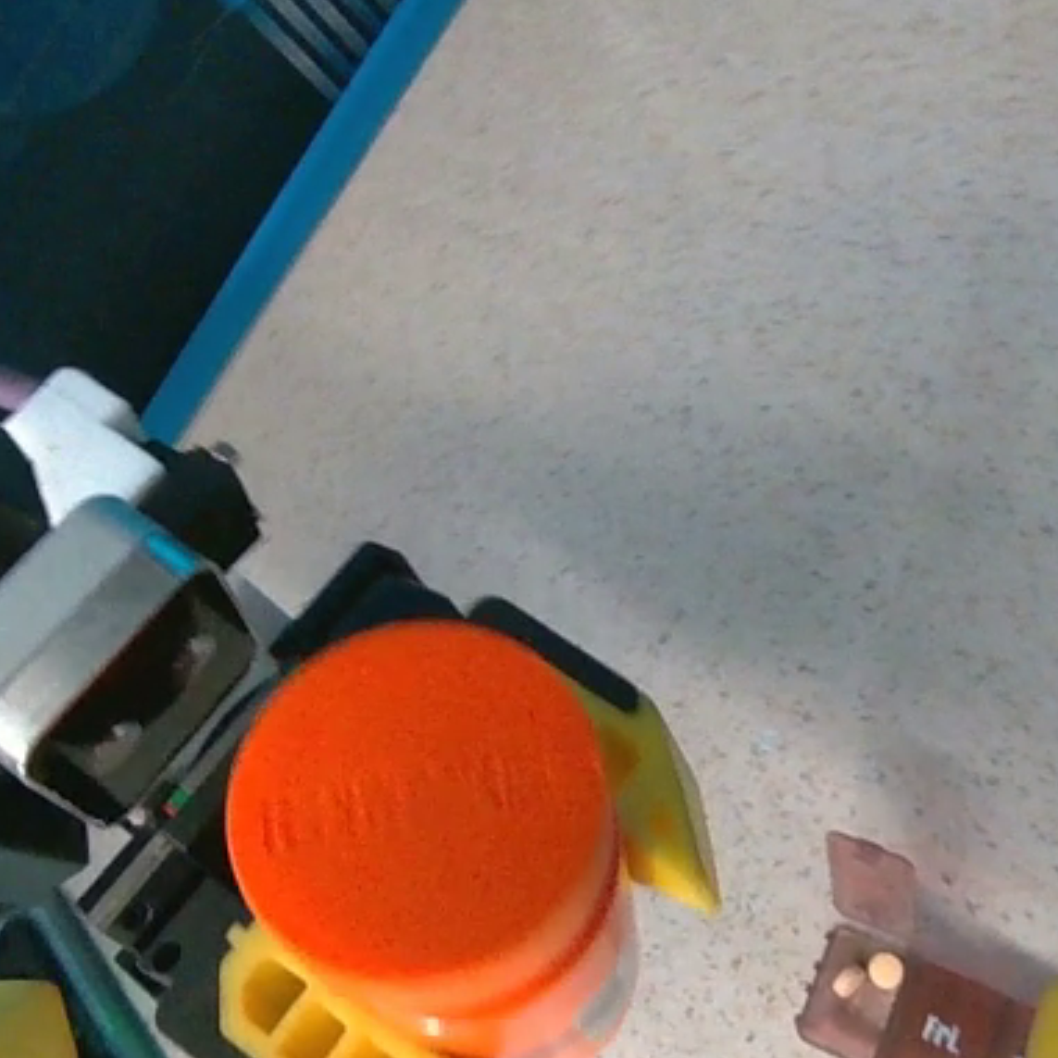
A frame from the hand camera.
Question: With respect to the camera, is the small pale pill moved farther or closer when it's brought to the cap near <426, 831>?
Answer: closer

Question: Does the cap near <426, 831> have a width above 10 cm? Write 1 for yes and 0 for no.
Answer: 0

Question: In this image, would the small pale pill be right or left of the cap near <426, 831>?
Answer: right

